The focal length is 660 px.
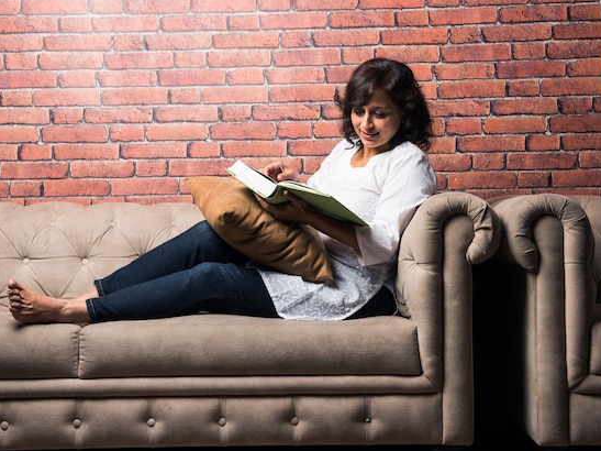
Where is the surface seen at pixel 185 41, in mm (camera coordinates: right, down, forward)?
(-477, -762, 2730)

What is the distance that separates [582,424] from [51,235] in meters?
1.87

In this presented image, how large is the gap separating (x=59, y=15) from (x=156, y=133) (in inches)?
24.6

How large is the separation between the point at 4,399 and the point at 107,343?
0.32m

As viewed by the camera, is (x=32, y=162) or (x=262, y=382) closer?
(x=262, y=382)

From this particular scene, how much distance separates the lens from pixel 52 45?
2717mm

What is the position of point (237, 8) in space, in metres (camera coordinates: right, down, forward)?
(-0.26, -0.90, 2.73)

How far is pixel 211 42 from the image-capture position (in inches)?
108

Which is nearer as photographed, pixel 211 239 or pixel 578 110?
pixel 211 239

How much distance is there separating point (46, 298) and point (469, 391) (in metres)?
1.17

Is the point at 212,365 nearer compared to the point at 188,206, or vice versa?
the point at 212,365

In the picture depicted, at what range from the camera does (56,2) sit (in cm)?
271

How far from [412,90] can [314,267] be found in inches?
25.5

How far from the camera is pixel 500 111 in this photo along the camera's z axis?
9.05ft

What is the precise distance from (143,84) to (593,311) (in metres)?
1.90

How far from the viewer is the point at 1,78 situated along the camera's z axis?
2.72 m

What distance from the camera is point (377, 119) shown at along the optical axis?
206 cm

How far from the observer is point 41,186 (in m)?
2.75

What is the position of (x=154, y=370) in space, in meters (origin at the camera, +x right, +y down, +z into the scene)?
(-0.38, 0.38, 1.74)

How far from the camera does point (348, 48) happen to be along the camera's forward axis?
275cm

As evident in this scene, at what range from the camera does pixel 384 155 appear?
6.77ft
